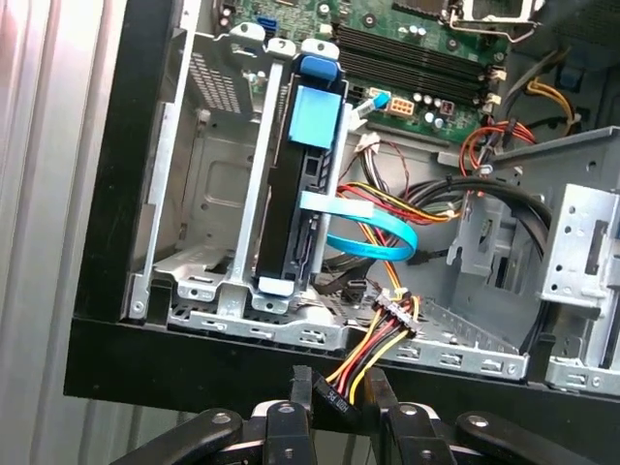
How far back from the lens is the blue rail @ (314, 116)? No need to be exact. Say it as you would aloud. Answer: eighteen centimetres
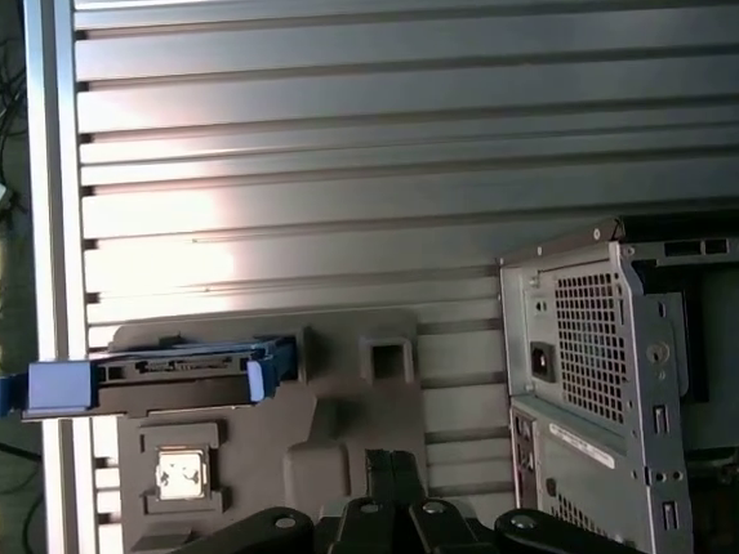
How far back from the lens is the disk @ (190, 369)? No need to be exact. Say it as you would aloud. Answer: twenty-two centimetres
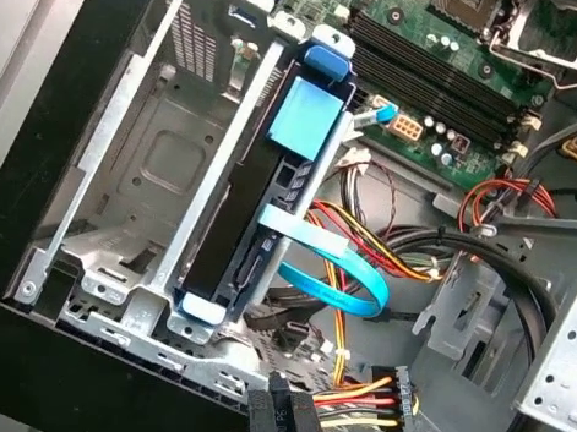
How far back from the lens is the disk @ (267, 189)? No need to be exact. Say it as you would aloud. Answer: nineteen centimetres
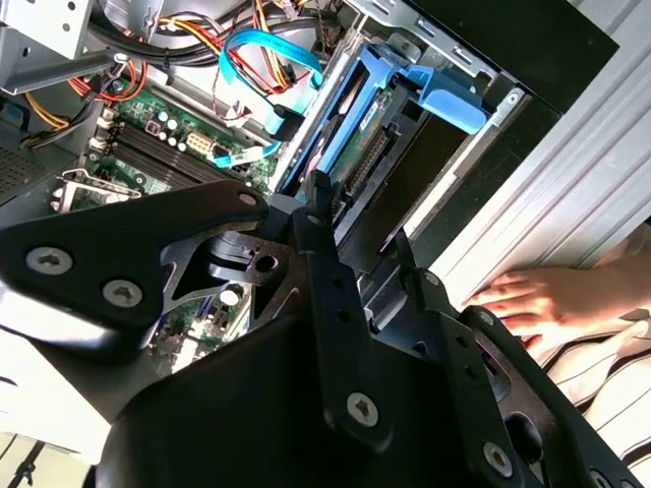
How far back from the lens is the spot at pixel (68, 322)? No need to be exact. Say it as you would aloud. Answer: six centimetres
